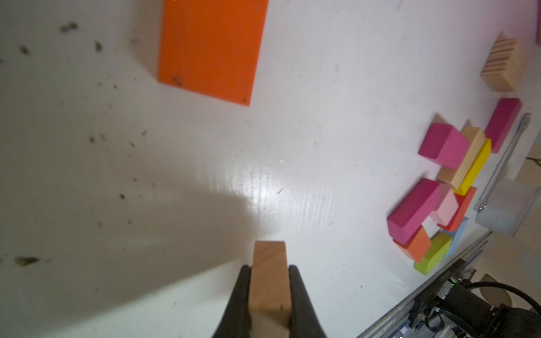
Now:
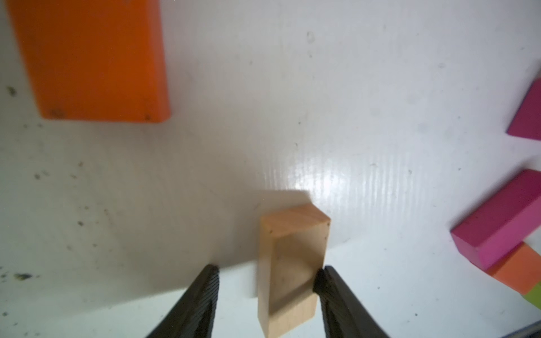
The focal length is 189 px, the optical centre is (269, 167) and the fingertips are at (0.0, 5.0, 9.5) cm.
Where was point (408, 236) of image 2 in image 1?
[365, 221]
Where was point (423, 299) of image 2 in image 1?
[366, 273]
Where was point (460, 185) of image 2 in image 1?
[394, 185]
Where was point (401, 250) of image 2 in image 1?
[360, 232]
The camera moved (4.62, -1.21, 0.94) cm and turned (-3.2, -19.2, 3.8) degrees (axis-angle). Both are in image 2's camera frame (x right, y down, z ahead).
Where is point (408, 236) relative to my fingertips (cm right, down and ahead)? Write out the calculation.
Match in image 1: (365, 221)
Lens distortion: small
Corrected for the turn = (365, 221) rotated by (3.2, 19.2, -3.8) degrees = (467, 213)
Shift in x = 467 - 408 = 59 px
Pixels from centre = 467 - 269 = 198 px
Depth = (focal length * move right - pixels from centre * move ahead) / shift = (189 * 4.62 - 198 * 0.94) / 59 = (873.18 - 186.12) / 59 = 687.06 / 59 = 11.6 cm
Right of the camera ~ 8.6 cm
Down from the camera ~ 3.9 cm
Offset = (right, down, depth) - fingertips = (8.6, 3.9, 11.6) - (0.0, 5.0, 9.5) = (8.6, -1.1, 2.1) cm
If I closed now, would that point be between the fingertips? no
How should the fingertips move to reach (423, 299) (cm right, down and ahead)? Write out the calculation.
Match in image 1: (366, 273)
Lens distortion: small
Corrected for the turn = (366, 273) rotated by (3.2, 19.2, -3.8) degrees = (471, 277)
Shift in x = 471 - 423 = 48 px
Pixels from centre = 471 - 269 = 202 px
Depth = (focal length * move right - pixels from centre * move ahead) / shift = (189 * 4.62 - 202 * 0.94) / 48 = (873.18 - 189.88) / 48 = 683.3 / 48 = 14.2 cm
Right of the camera ~ 11.6 cm
Down from the camera ~ 9.3 cm
Offset = (right, down, depth) - fingertips = (11.6, 9.3, 14.2) - (0.0, 5.0, 9.5) = (11.6, 4.3, 4.7) cm
If I closed now, would that point be between the fingertips? no
